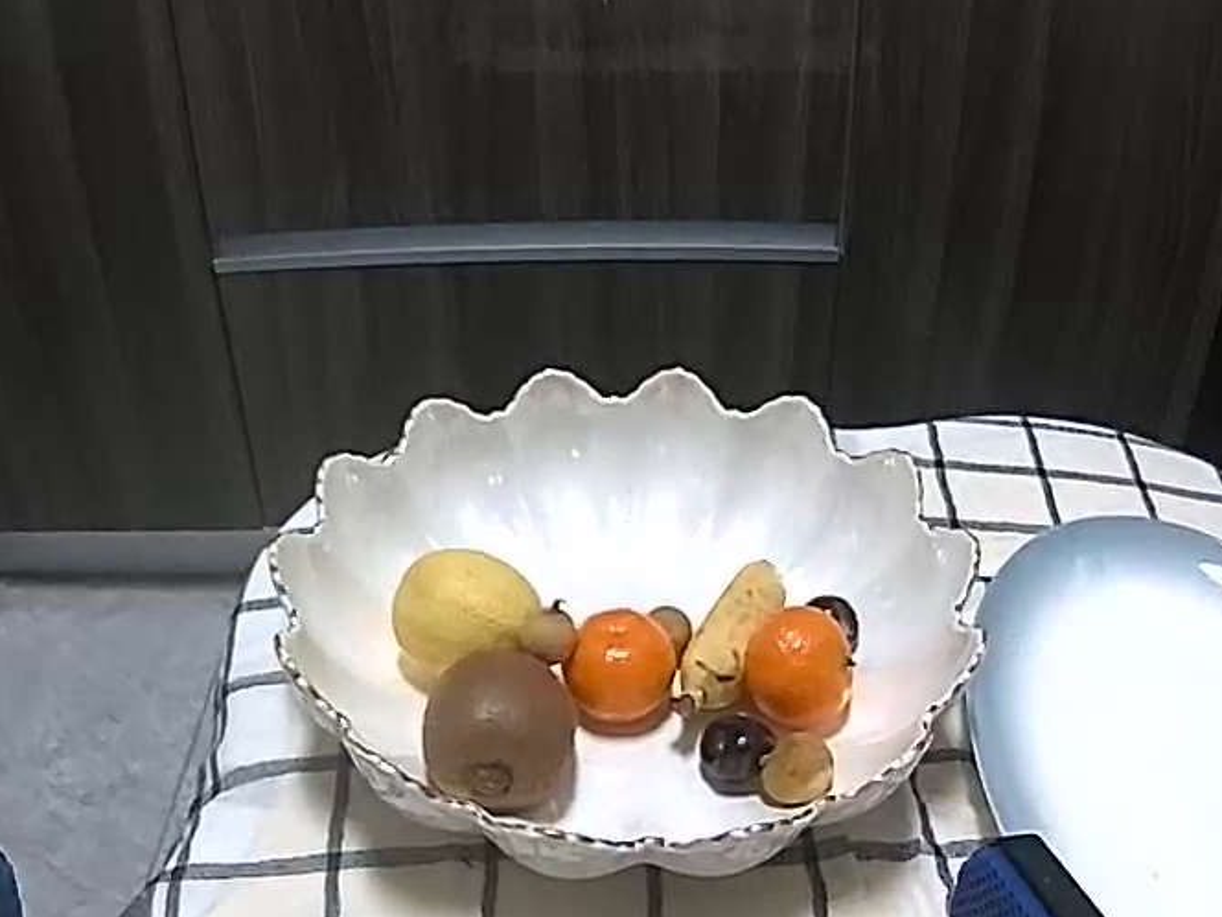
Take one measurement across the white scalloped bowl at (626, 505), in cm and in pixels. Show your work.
True size ≈ 27.6 cm
Edge pixels: (283, 628), (967, 618)
Size in pixels = √((967 - 283)² + (628 - 618)²) = 684 px
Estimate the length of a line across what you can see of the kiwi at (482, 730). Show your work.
True size ≈ 5.5 cm
Edge pixels: (424, 730), (575, 730)
Size in pixels = 575 - 424 = 151 px
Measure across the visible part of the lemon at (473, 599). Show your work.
True size ≈ 5.7 cm
Edge pixels: (396, 635), (523, 577)
Size in pixels = √((523 - 396)² + (635 - 577)²) = 140 px
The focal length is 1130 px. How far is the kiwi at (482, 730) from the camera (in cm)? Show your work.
Distance = focal length × true size / size in pixels = 1130 × 5.5 / 151 = 41.2 cm
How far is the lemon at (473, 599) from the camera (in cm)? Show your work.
Distance = focal length × true size / size in pixels = 1130 × 5.7 / 140 = 46.0 cm
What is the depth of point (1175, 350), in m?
1.029
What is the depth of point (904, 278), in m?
1.019
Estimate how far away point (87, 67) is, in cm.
94.0
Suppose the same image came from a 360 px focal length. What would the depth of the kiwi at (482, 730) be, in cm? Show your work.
Distance = focal length × true size / size in pixels = 360 × 5.5 / 151 = 13.1 cm
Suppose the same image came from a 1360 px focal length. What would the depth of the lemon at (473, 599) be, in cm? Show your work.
Distance = focal length × true size / size in pixels = 1360 × 5.7 / 140 = 55.4 cm
